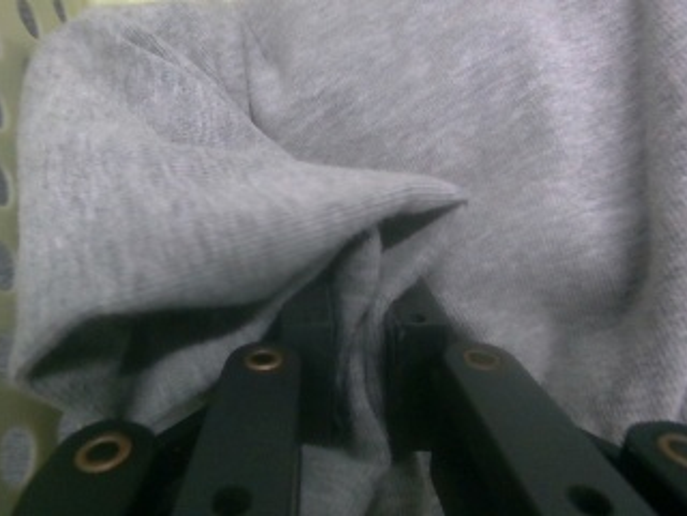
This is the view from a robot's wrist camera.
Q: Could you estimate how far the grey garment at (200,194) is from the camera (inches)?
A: 3.1 inches.
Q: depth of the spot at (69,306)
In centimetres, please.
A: 6.7 centimetres.
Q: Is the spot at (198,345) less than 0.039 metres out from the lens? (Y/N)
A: N.
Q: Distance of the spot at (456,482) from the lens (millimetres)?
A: 70 millimetres.
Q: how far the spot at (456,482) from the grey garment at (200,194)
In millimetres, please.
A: 62 millimetres.
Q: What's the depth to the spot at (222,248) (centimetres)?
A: 7.7 centimetres.
